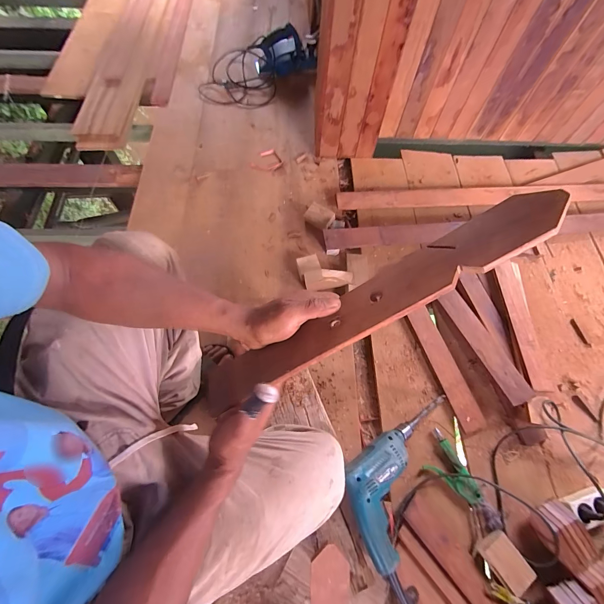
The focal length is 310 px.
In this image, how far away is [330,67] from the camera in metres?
0.86

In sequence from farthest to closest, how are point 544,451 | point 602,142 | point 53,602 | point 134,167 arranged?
point 602,142
point 134,167
point 544,451
point 53,602

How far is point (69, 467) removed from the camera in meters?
0.29

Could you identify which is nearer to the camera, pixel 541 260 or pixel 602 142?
pixel 541 260

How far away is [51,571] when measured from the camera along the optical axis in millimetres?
323

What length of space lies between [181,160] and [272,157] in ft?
1.08

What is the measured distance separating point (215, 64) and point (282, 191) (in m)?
0.80

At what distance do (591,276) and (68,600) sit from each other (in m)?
1.34

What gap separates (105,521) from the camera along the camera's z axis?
35.6cm

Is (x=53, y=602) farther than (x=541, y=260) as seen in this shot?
No

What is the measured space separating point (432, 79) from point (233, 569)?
129.2 centimetres

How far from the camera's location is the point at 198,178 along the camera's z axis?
103.8 centimetres

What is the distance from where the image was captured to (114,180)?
40.50 inches

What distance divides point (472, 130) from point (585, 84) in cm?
31.3

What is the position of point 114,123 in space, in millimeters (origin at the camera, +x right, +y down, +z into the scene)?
(-723, -686, 1187)

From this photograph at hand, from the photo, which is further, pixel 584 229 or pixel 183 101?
pixel 183 101

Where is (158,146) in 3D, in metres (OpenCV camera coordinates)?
(-0.531, -0.575, 1.138)

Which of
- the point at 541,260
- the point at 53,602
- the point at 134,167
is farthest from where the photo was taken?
the point at 134,167

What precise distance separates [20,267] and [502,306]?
1000 millimetres

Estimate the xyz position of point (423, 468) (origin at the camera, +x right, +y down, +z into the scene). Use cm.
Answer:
(28.2, 38.7, 71.4)

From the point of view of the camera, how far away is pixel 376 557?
0.51 meters

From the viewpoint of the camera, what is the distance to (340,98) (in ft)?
3.06

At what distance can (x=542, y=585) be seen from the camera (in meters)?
0.63
